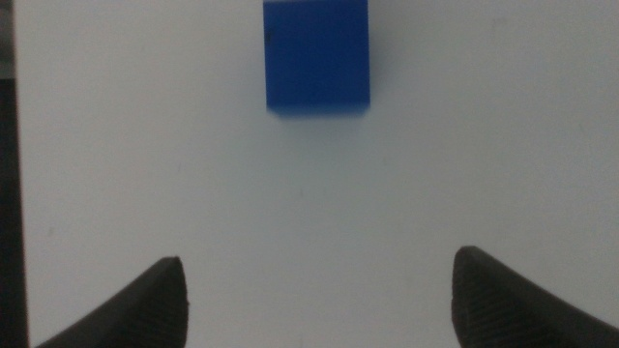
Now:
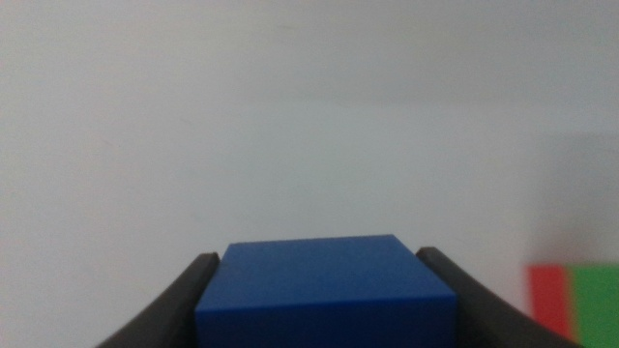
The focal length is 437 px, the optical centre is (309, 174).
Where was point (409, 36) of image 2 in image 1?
out of view
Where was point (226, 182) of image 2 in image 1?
[435, 202]
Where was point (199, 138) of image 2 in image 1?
[400, 149]
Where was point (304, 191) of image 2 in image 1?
[531, 212]
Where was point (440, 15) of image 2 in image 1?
out of view
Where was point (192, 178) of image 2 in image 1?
[395, 198]
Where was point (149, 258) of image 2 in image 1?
[353, 289]
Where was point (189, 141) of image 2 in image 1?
[388, 153]
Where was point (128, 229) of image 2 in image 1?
[327, 257]
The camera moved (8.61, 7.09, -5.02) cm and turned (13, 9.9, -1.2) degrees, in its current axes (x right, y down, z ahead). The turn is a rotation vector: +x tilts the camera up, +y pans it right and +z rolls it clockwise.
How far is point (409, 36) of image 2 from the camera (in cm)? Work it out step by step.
Match in image 1: out of view, so can't triangulate
Estimated depth ≈ 34.7 cm
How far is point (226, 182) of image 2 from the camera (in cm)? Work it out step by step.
Match in image 1: (435, 202)
Lens distortion: small
With the camera's turn undone = (435, 202) rotated by (-13, -9.9, 1.2) degrees = (358, 304)
Shift in x = 358 - 226 = 132 px
Pixels from centre = 358 - 309 = 49 px
Depth = (focal length * move right - pixels from centre * move ahead) / shift = (437 * 8.61 - 49 * (-5.02)) / 132 = (3762.57 - (-245.98)) / 132 = 4008.55 / 132 = 30.4 cm
